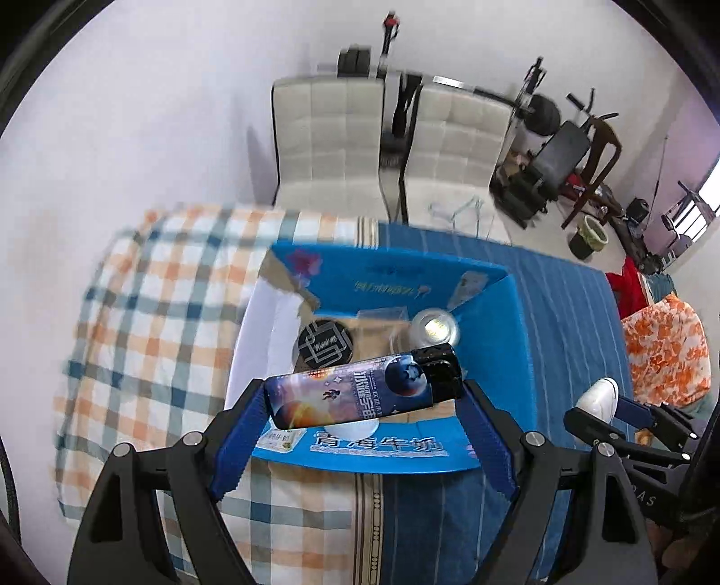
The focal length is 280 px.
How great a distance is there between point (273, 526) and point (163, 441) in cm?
20.6

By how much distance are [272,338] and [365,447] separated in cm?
18.1

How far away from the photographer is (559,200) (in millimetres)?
1861

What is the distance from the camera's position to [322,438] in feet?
0.935

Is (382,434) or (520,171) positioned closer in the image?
(382,434)

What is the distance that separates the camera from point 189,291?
412mm

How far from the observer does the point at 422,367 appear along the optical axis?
0.106 metres

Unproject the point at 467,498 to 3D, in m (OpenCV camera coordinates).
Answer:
(0.151, 0.273, 0.302)

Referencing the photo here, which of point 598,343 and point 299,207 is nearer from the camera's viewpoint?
point 598,343

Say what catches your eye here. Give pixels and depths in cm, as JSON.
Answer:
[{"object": "blue cardboard box", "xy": [495, 315], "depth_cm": 34.9}, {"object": "black cap", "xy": [326, 344], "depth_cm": 36.1}]

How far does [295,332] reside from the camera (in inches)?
15.04

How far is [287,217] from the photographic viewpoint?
0.500 metres

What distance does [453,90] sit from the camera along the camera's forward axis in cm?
73.3

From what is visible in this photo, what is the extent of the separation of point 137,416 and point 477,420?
482 millimetres

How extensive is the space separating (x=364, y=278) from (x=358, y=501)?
30.4 cm

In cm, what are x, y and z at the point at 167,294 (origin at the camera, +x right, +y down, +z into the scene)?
(-34.2, -2.0, 40.2)

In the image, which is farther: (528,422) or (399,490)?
(399,490)

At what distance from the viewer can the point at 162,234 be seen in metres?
0.438
